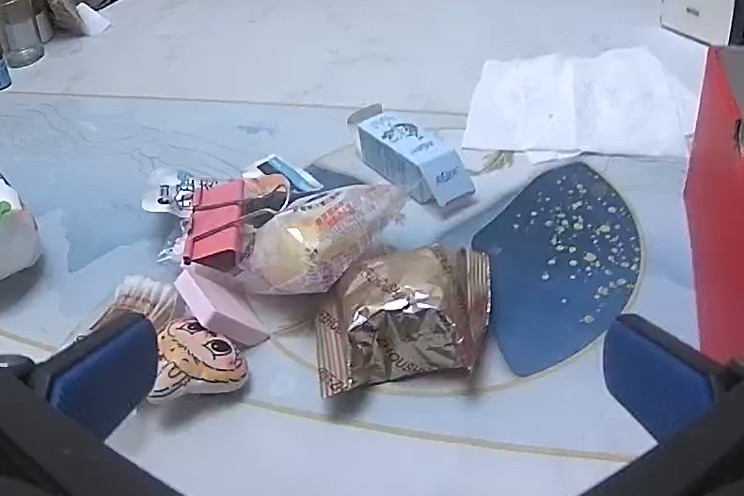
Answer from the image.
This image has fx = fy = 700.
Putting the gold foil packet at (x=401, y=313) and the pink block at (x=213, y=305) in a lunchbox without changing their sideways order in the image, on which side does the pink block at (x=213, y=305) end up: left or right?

Left.

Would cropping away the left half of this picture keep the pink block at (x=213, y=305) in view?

No.

